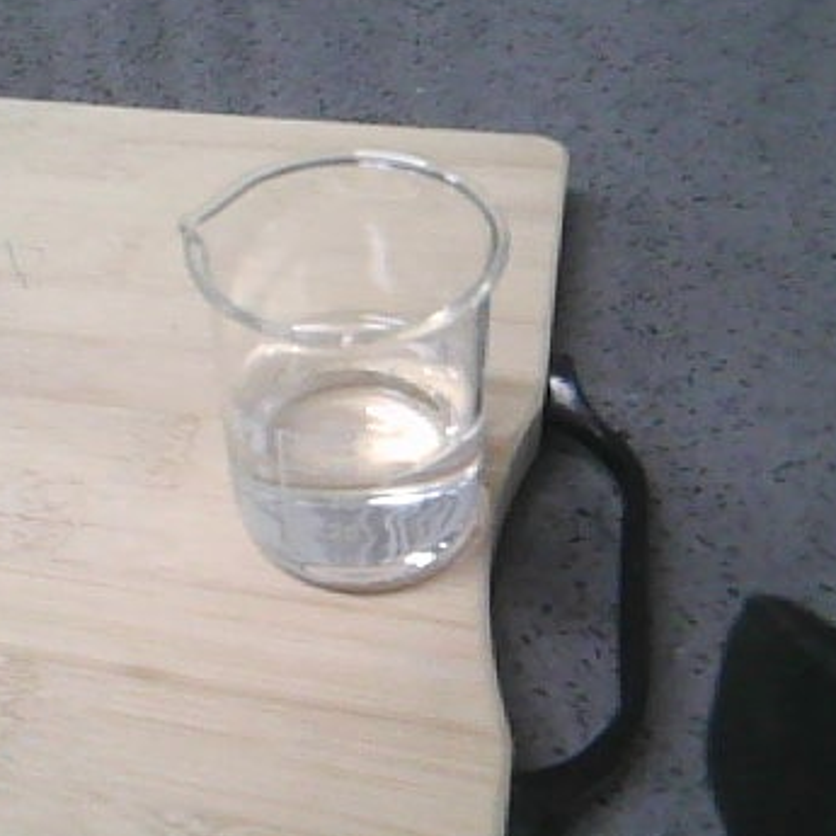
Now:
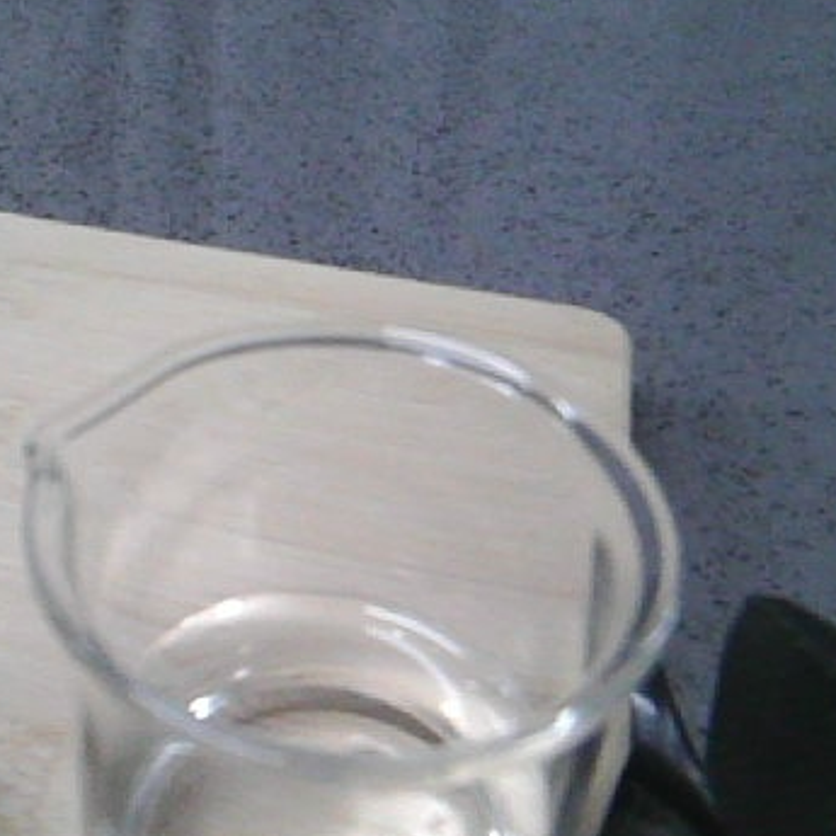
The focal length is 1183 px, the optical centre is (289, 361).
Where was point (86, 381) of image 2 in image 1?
[182, 218]
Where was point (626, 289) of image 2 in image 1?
[580, 120]
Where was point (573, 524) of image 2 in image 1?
[516, 278]
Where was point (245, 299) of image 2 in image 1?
[288, 152]
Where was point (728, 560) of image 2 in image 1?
[637, 301]
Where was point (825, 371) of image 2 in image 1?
[727, 167]
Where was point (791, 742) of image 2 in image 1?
on the gripper
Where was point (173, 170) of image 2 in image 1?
[225, 61]
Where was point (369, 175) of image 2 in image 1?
[380, 49]
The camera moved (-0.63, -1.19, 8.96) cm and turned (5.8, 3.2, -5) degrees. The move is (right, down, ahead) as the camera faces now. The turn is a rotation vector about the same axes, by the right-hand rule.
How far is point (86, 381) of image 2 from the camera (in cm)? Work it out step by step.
Same point in image 1: (182, 218)
Lens distortion: small
With the camera's turn undone = (182, 218) rotated by (-5.8, -3.2, 5) degrees = (124, 326)
Shift in y = 326 − 381 = -55 px
Pixels from centre = 326 − 361 = -35 px
Depth = (focal length × move down − pixels from centre × move ahead) ÷ shift = (1183 × (-1.19) − (-35) × 8.96) ÷ (-55) = (-1407.77 − (-313.6)) ÷ (-55) = -1094.17 ÷ (-55) = 19.9 cm
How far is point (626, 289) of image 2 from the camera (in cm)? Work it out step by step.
Same point in image 1: (580, 120)
Lens distortion: small
With the camera's turn undone = (580, 120) rotated by (-5.8, -3.2, 5) degrees = (521, 267)
Shift in x = 521 − 626 = -105 px
Pixels from centre = 521 − 289 = 232 px
Depth = (focal length × move right − pixels from centre × move ahead) ÷ shift = (1183 × (-0.63) − 232 × 8.96) ÷ (-105) = (-745.29 − 2078.72) ÷ (-105) = -2824.01 ÷ (-105) = 26.9 cm
